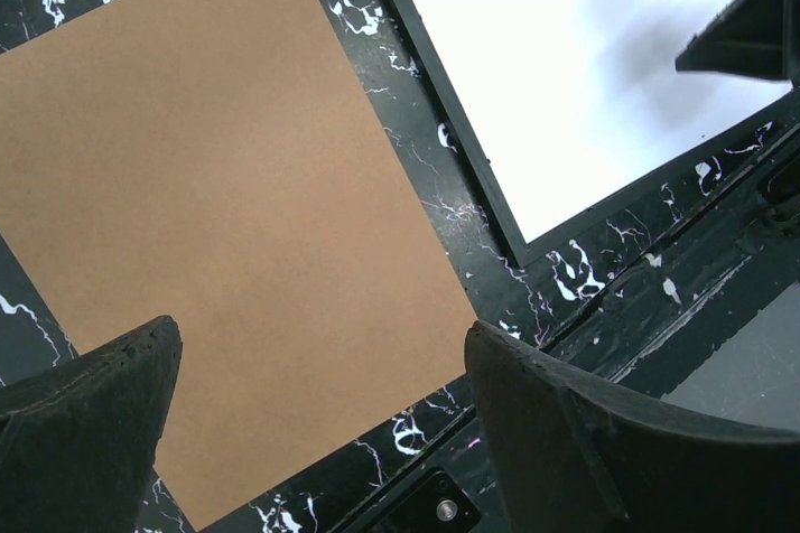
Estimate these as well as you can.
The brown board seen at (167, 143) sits 284 millimeters from the gripper's fingertips.
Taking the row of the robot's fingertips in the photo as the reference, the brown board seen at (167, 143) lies above it.
